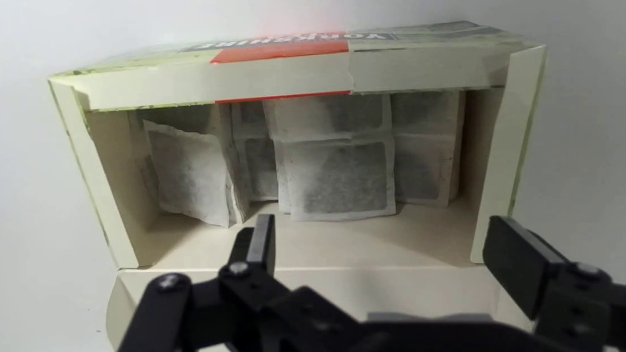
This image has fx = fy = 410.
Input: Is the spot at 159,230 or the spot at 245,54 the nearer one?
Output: the spot at 245,54
